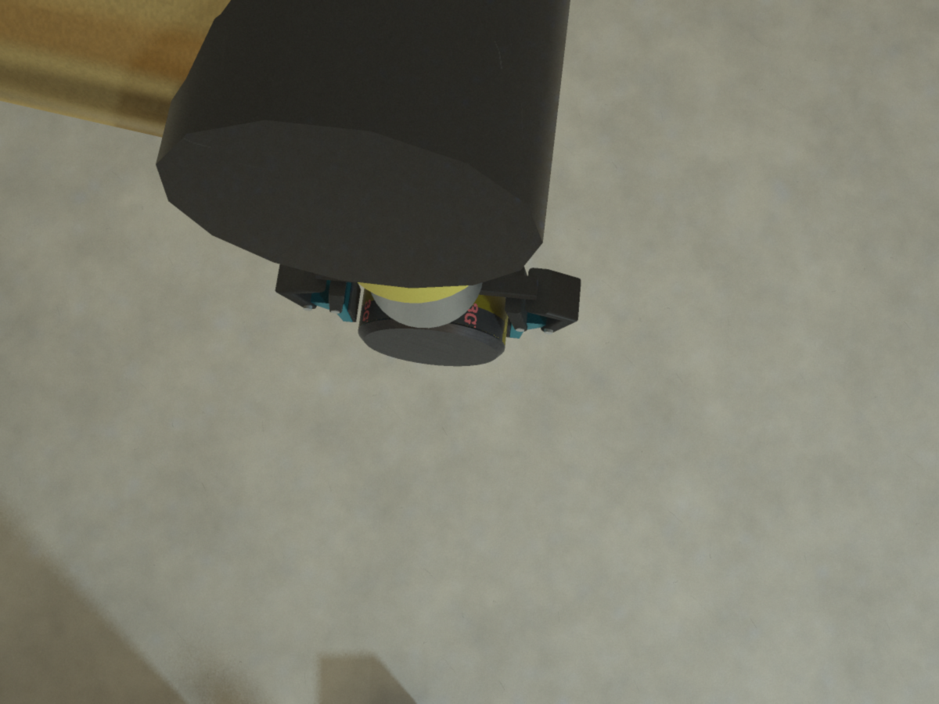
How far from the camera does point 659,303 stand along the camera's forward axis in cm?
79.6

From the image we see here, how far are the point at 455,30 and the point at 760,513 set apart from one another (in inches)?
25.48

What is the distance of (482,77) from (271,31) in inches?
1.86

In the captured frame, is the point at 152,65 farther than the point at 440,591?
No

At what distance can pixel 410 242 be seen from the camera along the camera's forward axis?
0.235 metres

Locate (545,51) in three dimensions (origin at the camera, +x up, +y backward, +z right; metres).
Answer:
(0.075, -0.212, 0.019)

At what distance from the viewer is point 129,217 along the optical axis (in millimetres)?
824

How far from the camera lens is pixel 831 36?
0.868 m

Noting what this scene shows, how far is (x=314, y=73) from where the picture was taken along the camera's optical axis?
0.594 ft

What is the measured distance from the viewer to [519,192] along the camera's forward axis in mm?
200

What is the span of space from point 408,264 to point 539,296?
18.0 cm

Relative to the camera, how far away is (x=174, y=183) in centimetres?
21.6

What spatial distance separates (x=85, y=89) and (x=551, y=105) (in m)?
0.117

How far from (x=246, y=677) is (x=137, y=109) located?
2.001 feet

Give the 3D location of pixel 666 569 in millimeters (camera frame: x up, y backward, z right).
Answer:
(-188, -733, 170)

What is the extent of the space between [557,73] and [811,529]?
0.624 meters

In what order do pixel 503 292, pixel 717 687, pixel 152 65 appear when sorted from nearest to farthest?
pixel 152 65, pixel 503 292, pixel 717 687

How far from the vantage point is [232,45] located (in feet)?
0.626

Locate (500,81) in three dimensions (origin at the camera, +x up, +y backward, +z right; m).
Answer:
(0.063, -0.197, 0.007)

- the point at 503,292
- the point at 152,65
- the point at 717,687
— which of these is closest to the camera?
the point at 152,65

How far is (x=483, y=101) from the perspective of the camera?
0.628 ft
